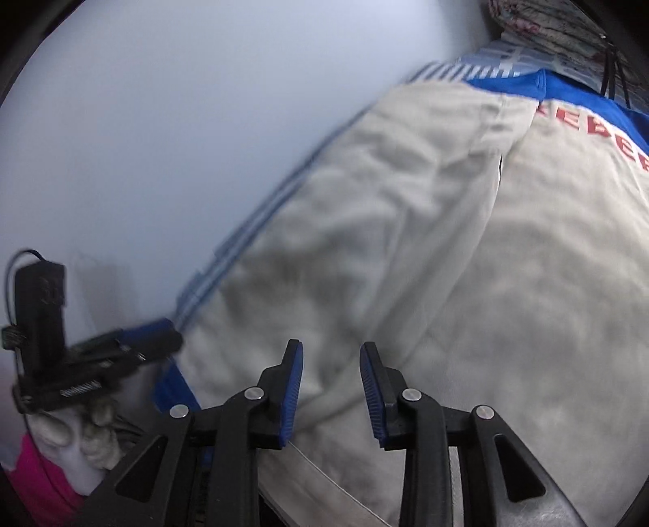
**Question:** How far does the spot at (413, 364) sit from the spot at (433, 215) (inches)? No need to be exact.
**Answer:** My estimate is 5 in.

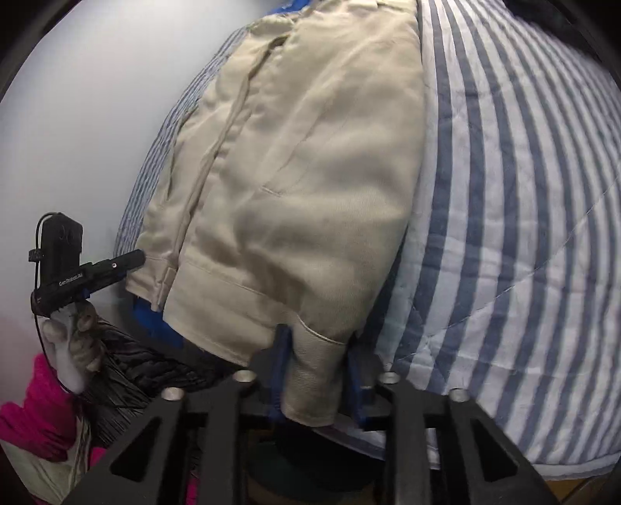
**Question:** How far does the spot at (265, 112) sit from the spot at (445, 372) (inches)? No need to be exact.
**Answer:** My estimate is 9 in.

